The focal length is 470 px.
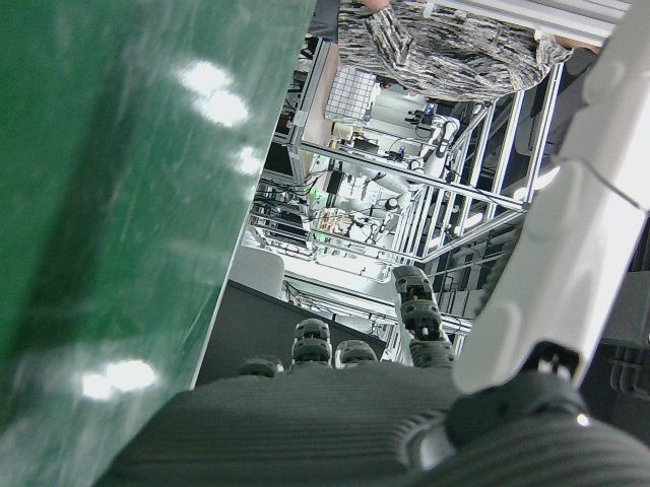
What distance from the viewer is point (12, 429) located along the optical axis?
0.340 ft

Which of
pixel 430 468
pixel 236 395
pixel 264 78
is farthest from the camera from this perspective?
pixel 264 78

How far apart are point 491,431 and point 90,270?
97mm

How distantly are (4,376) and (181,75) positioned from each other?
0.284ft

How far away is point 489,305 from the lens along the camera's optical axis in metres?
0.077

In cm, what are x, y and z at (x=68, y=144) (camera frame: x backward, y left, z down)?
(-9.2, 5.0, -2.0)

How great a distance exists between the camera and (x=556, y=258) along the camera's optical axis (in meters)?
0.069

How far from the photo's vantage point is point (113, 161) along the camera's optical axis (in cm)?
11.0

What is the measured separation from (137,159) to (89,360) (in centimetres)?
5.8

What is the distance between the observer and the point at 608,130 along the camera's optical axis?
7.0 cm

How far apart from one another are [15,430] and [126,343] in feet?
0.163

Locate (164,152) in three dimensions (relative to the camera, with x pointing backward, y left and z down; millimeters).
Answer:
(-137, 47, -27)

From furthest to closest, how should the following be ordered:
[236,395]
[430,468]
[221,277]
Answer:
[221,277] → [236,395] → [430,468]

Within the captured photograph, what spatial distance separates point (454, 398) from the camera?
0.302ft

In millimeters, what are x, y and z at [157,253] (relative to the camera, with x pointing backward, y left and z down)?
(-158, 56, 2)

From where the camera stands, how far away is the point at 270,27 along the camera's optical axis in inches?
8.31

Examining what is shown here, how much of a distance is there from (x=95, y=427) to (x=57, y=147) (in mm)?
102

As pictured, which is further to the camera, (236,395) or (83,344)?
(83,344)

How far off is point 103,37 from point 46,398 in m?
0.085

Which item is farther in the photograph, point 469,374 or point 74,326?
point 74,326

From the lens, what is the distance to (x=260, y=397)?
0.316ft

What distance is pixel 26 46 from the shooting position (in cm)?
7.4

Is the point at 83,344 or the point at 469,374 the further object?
the point at 83,344
